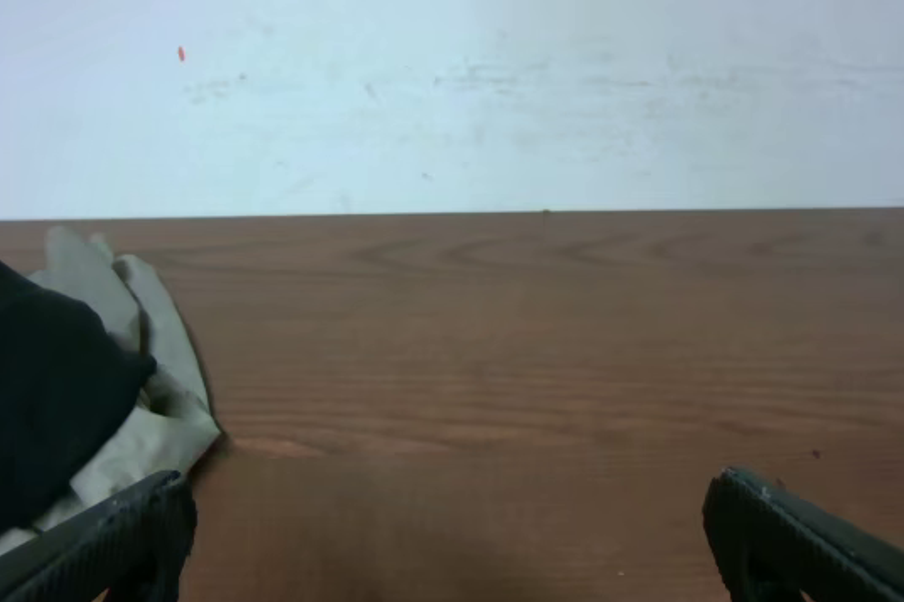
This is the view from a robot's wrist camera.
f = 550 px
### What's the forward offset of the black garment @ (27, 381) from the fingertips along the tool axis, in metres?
0.137 m

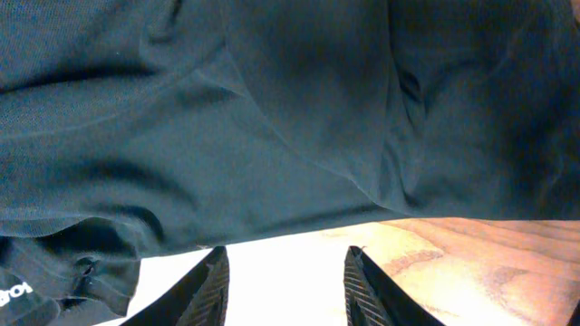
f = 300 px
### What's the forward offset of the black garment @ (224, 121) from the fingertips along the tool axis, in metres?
0.107 m

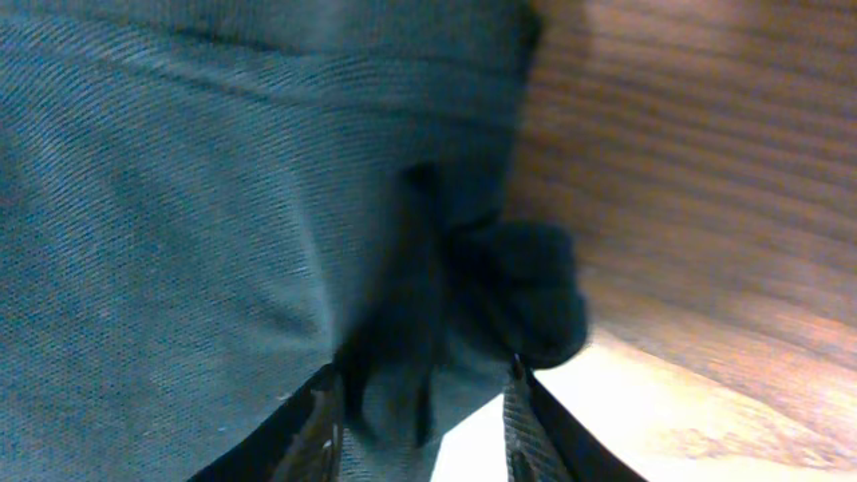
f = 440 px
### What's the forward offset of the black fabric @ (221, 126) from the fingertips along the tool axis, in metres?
0.028 m

